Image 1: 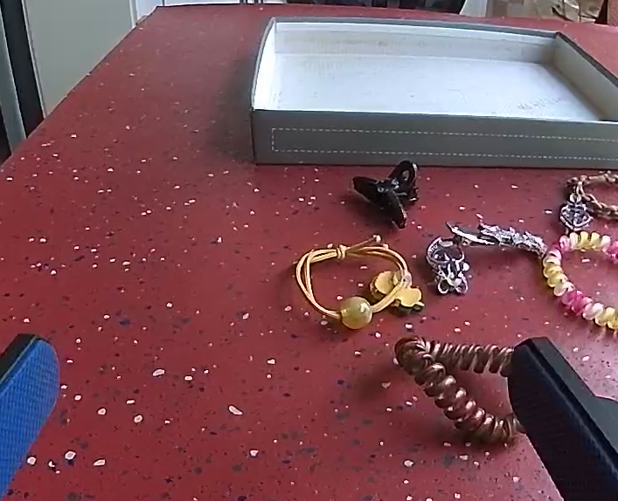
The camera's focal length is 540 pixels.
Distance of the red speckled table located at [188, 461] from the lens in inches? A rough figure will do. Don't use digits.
seven inches
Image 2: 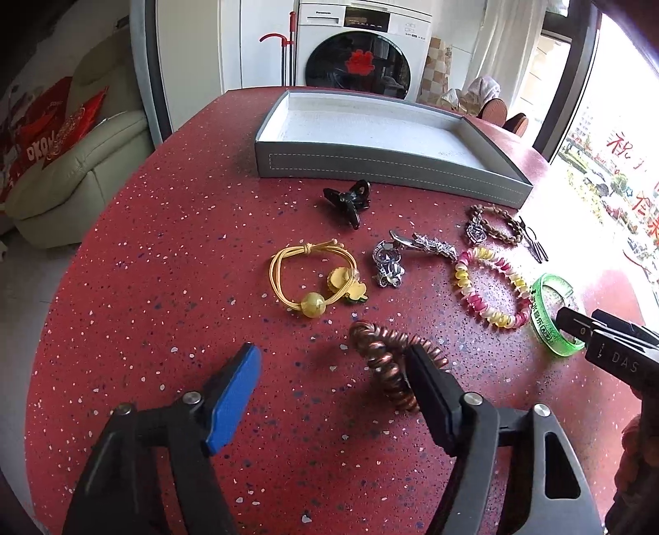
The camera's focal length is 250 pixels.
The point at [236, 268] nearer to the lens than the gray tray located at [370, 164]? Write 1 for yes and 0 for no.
1
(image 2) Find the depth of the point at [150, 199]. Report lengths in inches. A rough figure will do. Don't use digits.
eight inches
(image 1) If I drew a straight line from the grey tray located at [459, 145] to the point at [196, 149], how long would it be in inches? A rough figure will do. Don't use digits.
seven inches
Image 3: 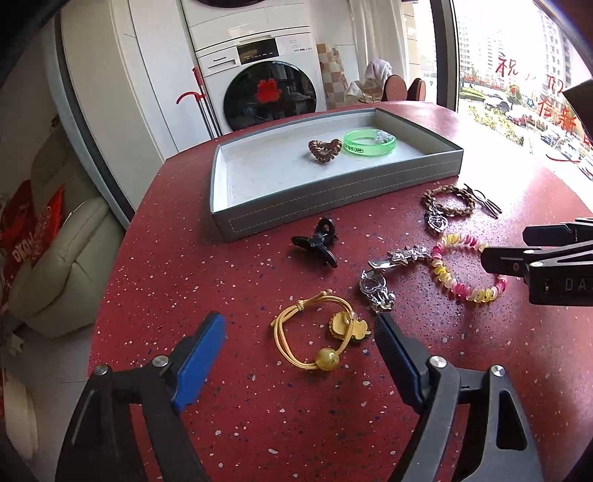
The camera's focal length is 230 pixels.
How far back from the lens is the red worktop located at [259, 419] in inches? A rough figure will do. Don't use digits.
four inches
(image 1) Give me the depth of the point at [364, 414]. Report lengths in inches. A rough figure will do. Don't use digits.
eight inches
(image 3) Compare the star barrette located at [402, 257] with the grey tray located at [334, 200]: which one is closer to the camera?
the star barrette
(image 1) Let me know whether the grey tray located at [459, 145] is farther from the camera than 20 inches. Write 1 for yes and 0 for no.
0
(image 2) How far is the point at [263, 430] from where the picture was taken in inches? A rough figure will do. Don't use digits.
four inches
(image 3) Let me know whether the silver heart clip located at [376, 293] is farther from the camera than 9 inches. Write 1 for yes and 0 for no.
0
